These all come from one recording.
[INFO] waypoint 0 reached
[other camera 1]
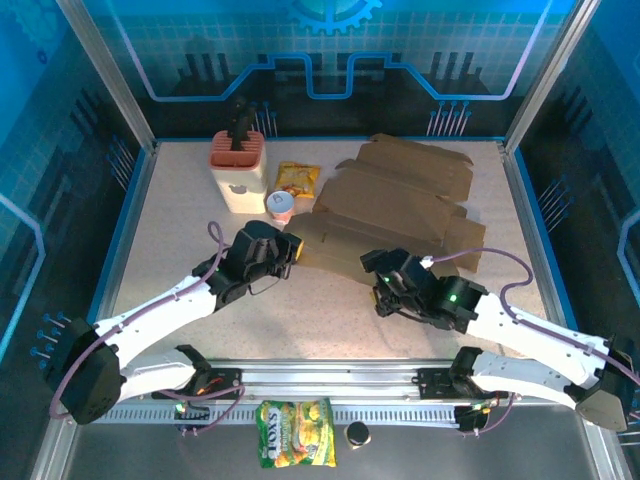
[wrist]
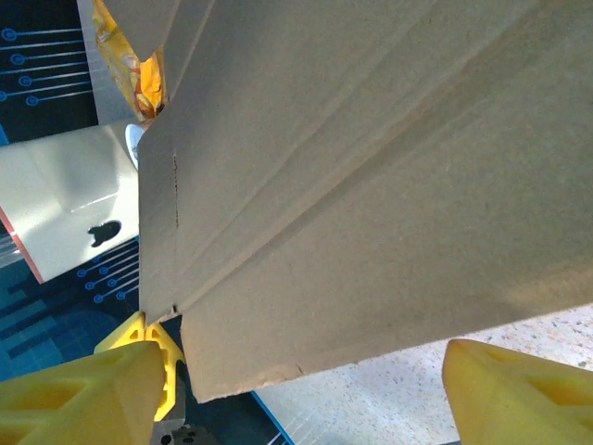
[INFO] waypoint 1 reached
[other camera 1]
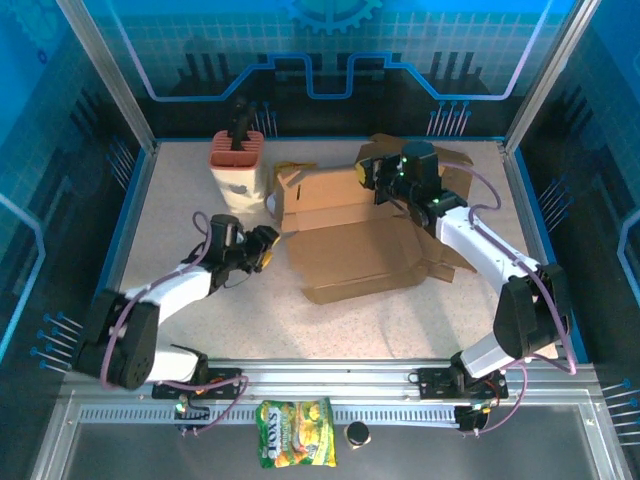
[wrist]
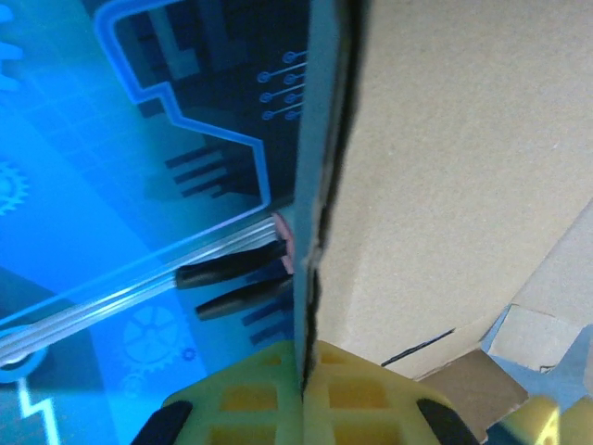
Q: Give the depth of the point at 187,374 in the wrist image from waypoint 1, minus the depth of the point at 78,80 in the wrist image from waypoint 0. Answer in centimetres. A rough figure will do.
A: 11 cm.
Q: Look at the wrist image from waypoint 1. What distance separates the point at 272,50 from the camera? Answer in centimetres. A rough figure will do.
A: 46 cm.
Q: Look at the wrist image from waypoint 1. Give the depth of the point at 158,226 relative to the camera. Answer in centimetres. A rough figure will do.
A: 67 cm.
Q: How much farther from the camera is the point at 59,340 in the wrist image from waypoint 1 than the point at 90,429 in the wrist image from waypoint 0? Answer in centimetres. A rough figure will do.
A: 69 cm.
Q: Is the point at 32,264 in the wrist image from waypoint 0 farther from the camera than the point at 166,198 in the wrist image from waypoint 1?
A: No.
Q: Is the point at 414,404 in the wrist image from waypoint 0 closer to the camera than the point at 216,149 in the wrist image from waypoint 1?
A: Yes.
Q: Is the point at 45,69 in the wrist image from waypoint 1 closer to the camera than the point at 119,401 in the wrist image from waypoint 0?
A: No.
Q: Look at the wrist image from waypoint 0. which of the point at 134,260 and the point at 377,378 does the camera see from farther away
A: The point at 134,260.
